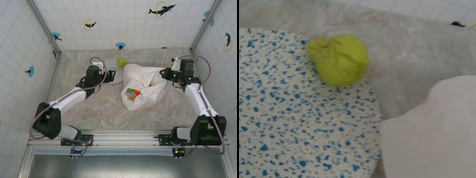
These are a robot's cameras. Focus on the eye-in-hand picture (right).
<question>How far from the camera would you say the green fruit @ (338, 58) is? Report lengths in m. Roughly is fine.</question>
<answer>Approx. 0.30 meters</answer>
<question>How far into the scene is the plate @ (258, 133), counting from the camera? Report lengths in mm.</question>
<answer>Approx. 269 millimeters</answer>
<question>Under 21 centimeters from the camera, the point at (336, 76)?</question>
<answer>No</answer>
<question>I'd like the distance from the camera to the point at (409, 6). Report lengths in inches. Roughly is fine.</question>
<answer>Approx. 22 inches</answer>
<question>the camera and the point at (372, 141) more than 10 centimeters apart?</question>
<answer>Yes</answer>
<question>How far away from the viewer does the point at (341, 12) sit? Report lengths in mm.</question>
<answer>Approx. 458 millimeters</answer>
